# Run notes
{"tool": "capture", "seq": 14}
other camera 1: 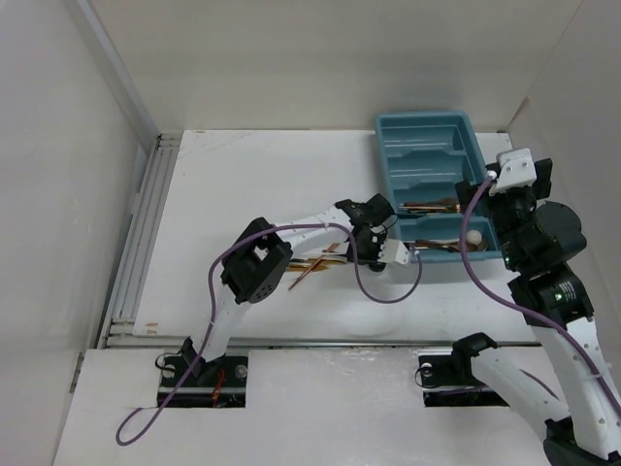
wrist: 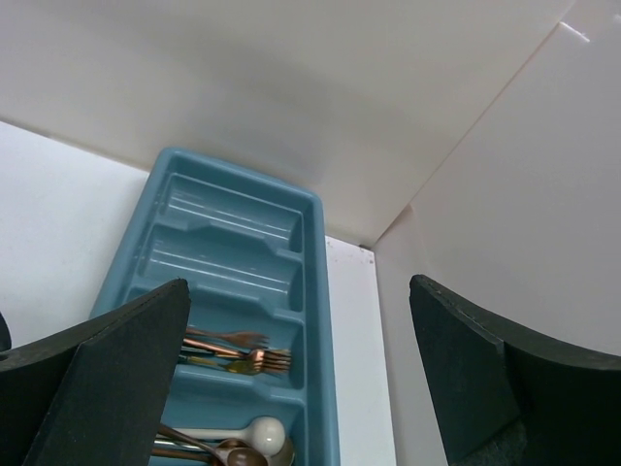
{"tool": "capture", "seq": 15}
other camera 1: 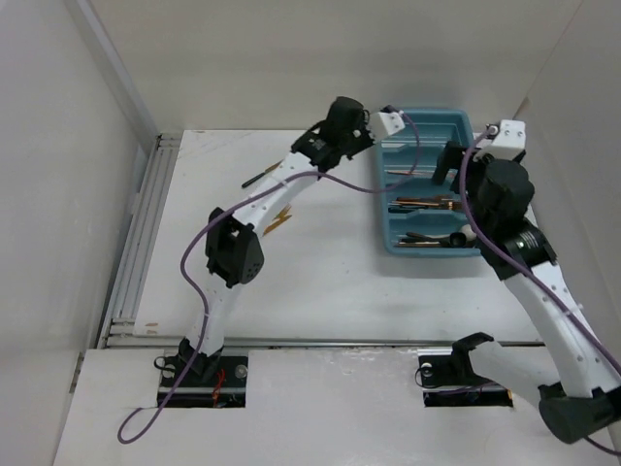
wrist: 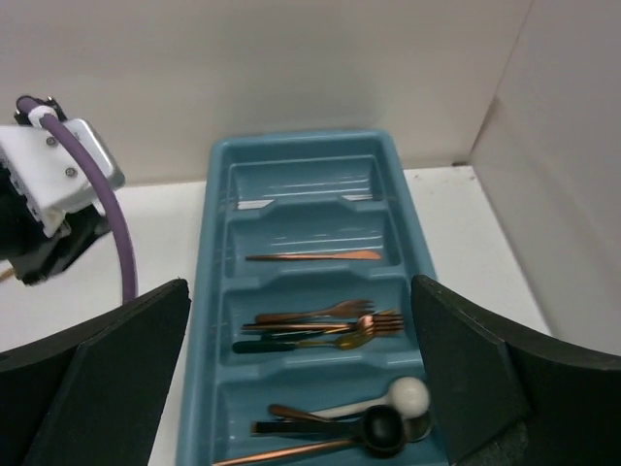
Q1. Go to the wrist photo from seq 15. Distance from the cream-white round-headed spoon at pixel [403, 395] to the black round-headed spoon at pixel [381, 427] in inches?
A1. ~1.7 inches

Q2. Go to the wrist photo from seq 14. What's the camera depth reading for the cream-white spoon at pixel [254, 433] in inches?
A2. ~18.1 inches

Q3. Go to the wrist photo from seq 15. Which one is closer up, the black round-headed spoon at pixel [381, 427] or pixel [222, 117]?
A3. the black round-headed spoon at pixel [381, 427]

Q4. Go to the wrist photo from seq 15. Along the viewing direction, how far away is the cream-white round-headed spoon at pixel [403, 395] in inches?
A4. ~16.7 inches

